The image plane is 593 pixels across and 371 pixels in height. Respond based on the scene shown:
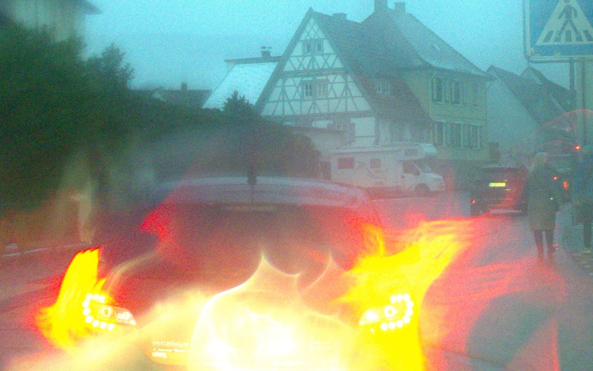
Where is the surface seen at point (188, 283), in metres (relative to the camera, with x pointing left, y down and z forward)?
(0.45, 0.41, 5.52)

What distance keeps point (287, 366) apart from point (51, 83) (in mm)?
24553

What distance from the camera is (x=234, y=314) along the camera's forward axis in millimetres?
5534

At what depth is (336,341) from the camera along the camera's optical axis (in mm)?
5533

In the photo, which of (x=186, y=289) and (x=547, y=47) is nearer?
(x=186, y=289)

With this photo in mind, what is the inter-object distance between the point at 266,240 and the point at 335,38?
2841 inches

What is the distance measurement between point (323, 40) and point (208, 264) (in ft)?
238

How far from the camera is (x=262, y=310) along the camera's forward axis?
5.51 metres

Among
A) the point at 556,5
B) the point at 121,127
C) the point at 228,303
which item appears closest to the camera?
the point at 228,303

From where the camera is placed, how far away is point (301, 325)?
5.54m

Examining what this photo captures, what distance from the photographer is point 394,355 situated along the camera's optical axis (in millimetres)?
5548

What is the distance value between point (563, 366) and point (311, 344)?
5.11 meters

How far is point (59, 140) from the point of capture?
94.9ft

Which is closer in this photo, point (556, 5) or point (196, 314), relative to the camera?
point (196, 314)

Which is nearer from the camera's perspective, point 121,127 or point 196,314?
point 196,314

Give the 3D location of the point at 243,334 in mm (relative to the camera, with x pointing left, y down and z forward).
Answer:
(220, 614, 5507)

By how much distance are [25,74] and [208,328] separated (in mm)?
23407

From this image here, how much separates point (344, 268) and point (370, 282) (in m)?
0.16

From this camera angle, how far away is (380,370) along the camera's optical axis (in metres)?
5.50

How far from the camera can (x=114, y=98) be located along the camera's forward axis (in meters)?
30.4

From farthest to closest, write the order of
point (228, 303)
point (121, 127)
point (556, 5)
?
point (121, 127)
point (556, 5)
point (228, 303)

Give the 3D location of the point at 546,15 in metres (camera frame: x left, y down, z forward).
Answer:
(-2.32, -1.56, 12.25)

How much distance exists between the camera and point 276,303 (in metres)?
5.55
